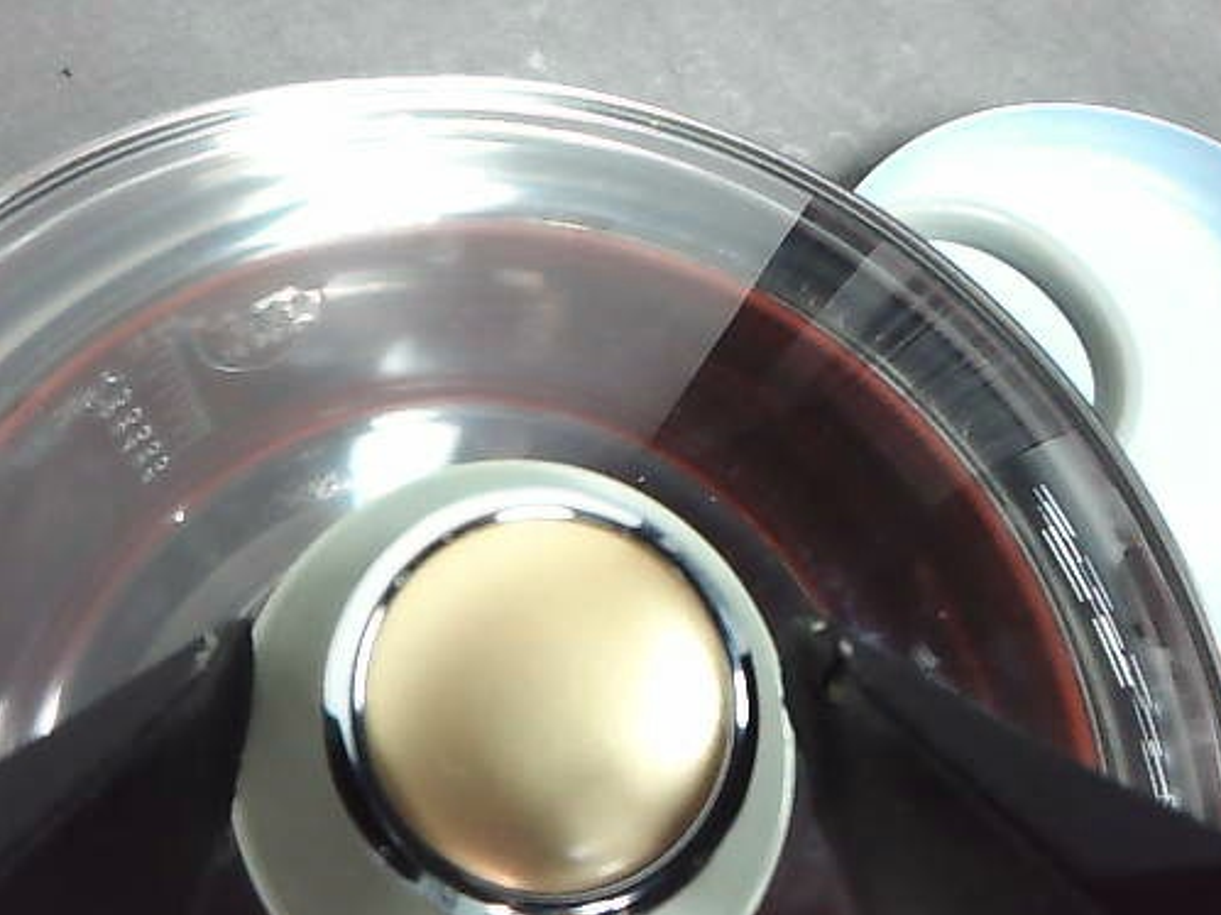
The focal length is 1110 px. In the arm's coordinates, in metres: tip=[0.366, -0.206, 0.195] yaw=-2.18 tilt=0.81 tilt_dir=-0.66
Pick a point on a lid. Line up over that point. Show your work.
Lid: at (272, 309)
Where the gripper would land: (521, 651)
Gap right in the image ≈ -0.045 m
Gap up in the image ≈ 0.081 m
Image right, in the arm's axes = (cos(yaw), sin(yaw)) = (cos(-2.18), sin(-2.18)) = (-0.572, -0.820)
Image up, in the arm's axes = (-sin(yaw), cos(yaw)) = (0.820, -0.572)
Move = gap right · image right + gap up · image up = -0.045 · (-0.572, -0.820) + 0.081 · (0.820, -0.572) = (0.092, -0.009) m
Target = tip + move = (0.366, -0.206) + (0.092, -0.009) = (0.458, -0.215) m
Length of the move = √(0.092² + (-0.009)²) = 0.092 m
Lined up to begin with (within 0.02 m)? 0.092 ≥ 0.02, so no
